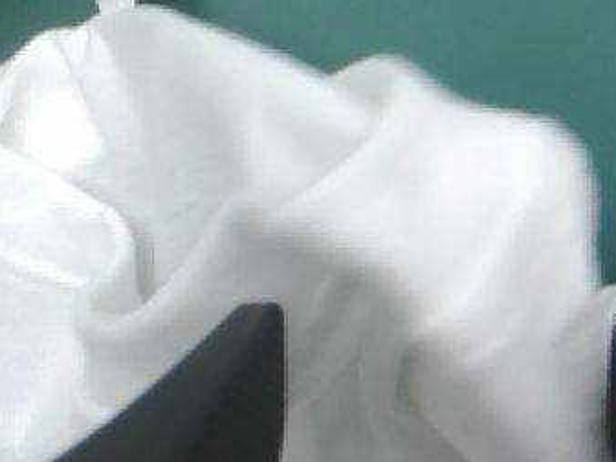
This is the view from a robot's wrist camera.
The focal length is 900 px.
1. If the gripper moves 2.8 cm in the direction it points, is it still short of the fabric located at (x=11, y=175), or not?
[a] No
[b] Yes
b
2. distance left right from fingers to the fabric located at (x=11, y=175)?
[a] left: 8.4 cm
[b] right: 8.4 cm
a
